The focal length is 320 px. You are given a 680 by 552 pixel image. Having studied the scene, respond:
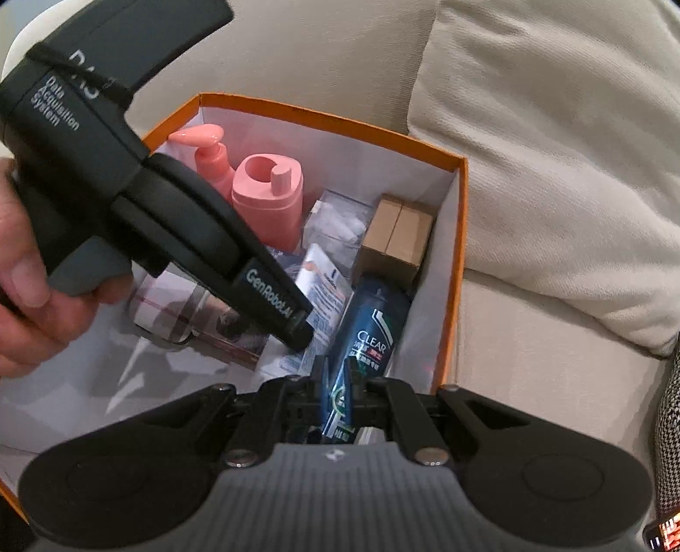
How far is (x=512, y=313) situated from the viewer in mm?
277

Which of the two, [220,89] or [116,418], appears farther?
[220,89]

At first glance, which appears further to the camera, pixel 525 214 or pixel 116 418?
pixel 525 214

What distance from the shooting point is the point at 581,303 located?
10.46 inches

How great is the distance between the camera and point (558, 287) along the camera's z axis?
10.57 inches

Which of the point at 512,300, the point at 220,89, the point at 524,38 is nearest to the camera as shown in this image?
the point at 524,38

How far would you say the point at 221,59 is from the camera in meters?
0.324

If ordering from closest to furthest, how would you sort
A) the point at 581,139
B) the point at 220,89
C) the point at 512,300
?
the point at 581,139 → the point at 512,300 → the point at 220,89

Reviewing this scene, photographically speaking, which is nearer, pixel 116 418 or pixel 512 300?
pixel 116 418

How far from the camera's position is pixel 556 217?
0.243 metres

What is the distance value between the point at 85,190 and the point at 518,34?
1.012ft

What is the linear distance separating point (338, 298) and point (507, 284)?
0.174m

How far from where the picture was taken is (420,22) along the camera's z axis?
0.275 m

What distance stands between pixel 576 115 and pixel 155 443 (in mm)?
339

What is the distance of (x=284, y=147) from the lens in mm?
244

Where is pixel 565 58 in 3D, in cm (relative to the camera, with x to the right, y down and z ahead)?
(18.6, -18.4, 17.8)

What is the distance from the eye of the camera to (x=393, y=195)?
255 millimetres

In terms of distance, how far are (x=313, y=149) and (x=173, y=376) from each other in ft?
0.664

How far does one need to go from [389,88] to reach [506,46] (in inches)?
6.08

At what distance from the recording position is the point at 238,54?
32.0cm

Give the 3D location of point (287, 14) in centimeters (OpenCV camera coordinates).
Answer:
(-6.3, -30.7, 28.8)

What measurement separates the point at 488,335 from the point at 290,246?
0.612 ft

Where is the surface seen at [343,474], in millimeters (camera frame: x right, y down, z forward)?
(0, 34, 49)
